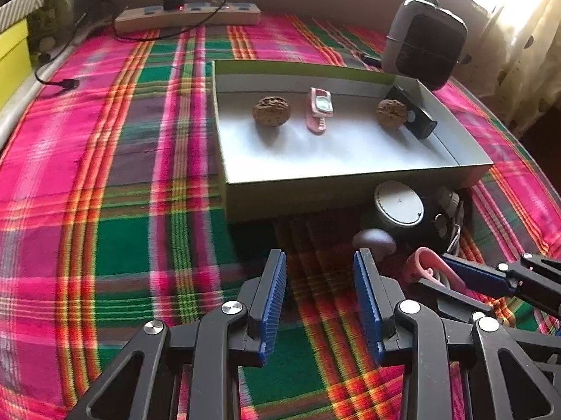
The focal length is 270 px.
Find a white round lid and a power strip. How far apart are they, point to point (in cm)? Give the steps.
White round lid: pixel (397, 202), depth ≈ 15.6 cm
Power strip: pixel (234, 14), depth ≈ 35.6 cm
Difference in the image plane ≈ 35.3 cm
Depth difference = 35.6 − 15.6 = 20.0 cm
Total distance = √(difference in the image plane² + depth difference²) = √(35.3² + 20.0²) = 40.6 cm
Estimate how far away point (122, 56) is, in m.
0.24
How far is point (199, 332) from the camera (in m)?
0.06
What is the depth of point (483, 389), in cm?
4.3
